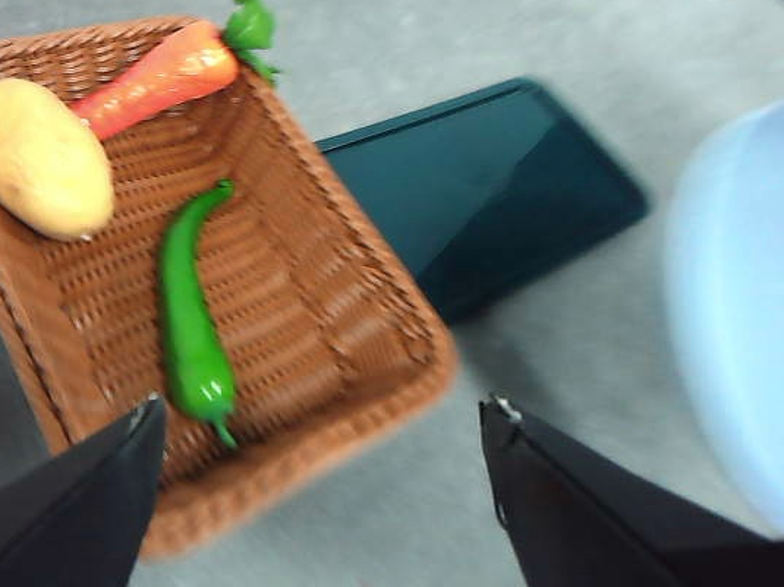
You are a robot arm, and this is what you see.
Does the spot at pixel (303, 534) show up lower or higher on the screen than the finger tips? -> The spot at pixel (303, 534) is lower in the photo.
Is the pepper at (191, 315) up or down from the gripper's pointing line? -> In the gripper's own frame, pointing straight at the pepper at (191, 315) requires the gripper to move down.
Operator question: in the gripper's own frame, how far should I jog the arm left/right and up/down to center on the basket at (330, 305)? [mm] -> It's 2mm right and 77mm down in the gripper's frame.
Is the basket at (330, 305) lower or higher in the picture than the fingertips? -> The basket at (330, 305) is higher in the picture.
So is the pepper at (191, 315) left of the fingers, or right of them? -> Left, no doubt.
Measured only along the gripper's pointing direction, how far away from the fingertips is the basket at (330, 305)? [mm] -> 247mm ahead.
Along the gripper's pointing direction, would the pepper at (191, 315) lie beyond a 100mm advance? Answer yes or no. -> Yes.
